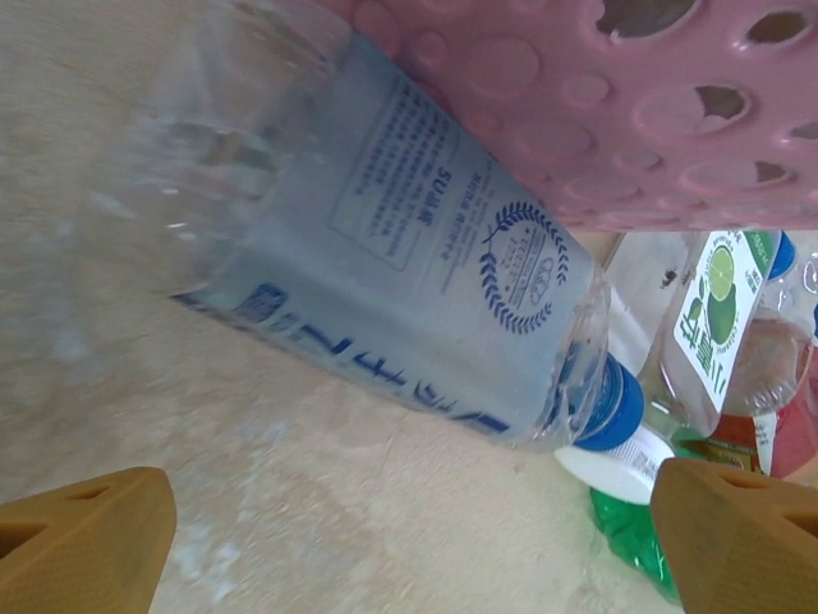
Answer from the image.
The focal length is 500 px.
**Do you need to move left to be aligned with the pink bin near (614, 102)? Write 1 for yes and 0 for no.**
0

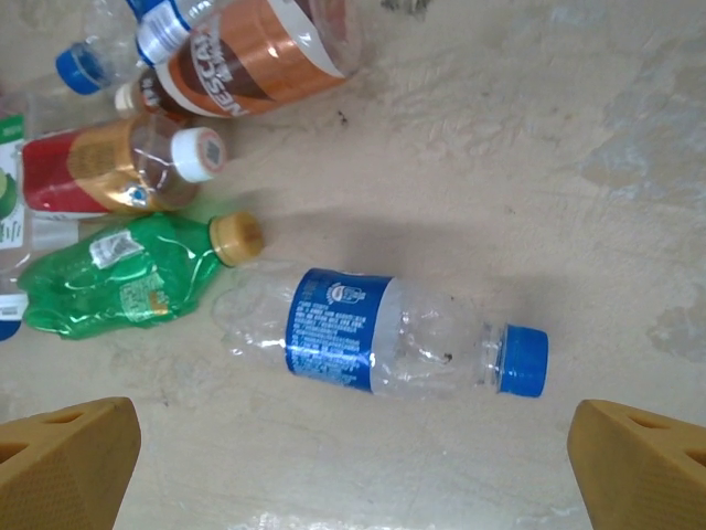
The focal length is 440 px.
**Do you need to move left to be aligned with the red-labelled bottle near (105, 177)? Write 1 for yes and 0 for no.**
1

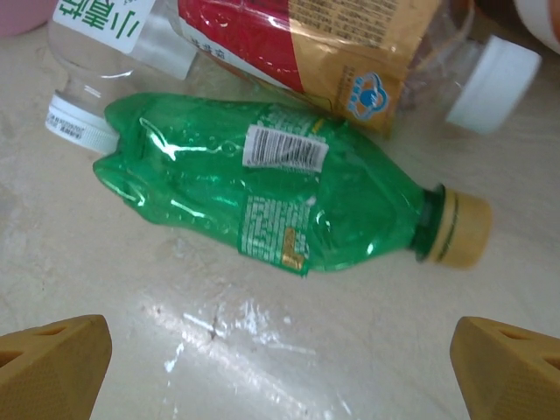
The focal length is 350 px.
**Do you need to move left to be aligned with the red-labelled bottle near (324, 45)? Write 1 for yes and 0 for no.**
0

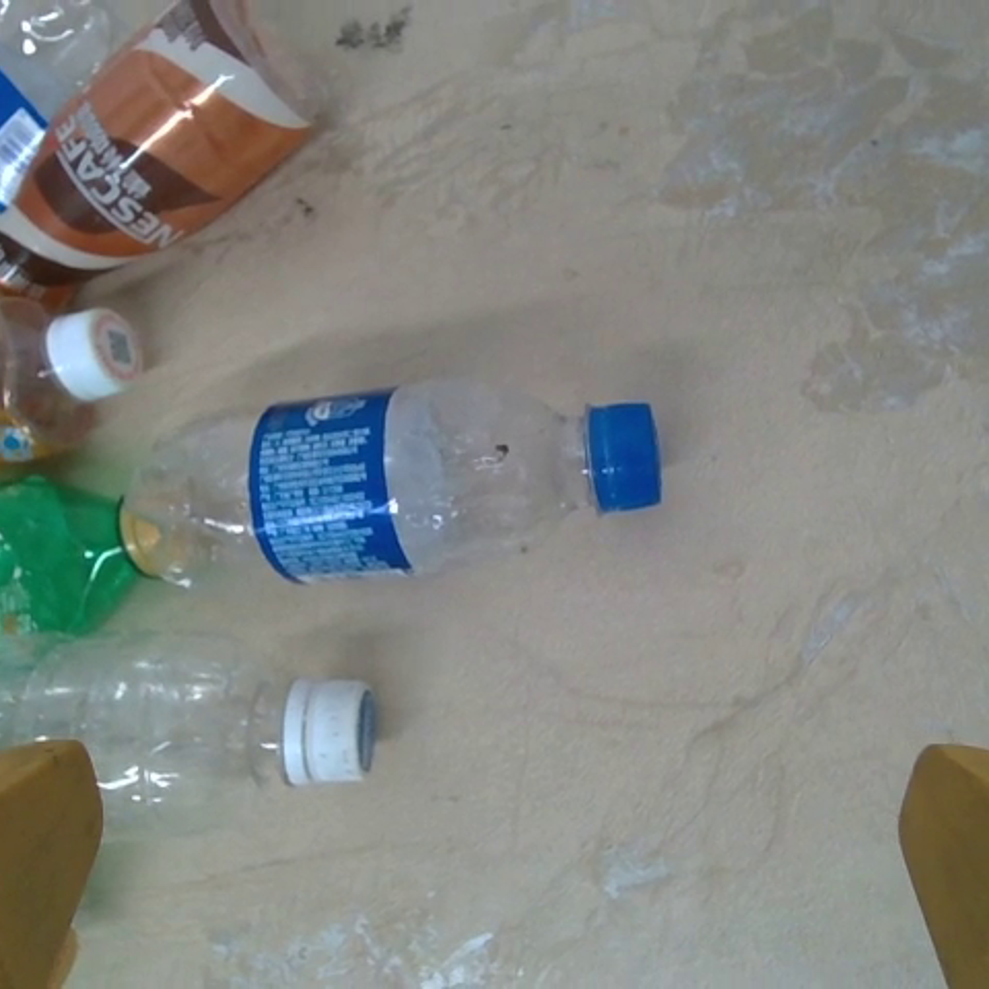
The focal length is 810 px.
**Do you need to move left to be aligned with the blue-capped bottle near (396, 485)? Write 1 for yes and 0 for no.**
1

